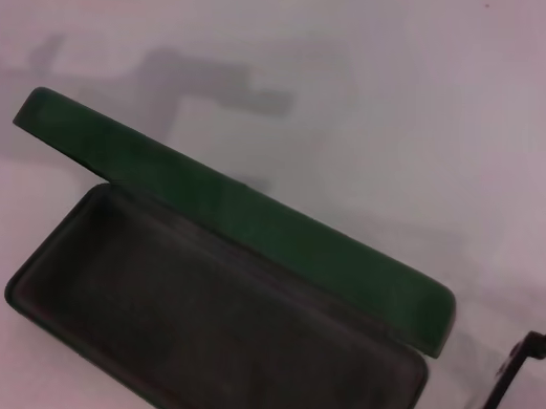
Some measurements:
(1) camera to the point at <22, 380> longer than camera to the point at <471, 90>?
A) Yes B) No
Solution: B
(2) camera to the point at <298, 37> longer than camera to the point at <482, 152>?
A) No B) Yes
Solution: B
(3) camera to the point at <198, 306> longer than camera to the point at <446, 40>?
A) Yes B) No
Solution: B
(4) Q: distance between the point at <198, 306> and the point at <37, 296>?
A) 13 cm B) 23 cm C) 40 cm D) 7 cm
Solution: D
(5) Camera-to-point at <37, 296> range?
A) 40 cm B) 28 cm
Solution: B
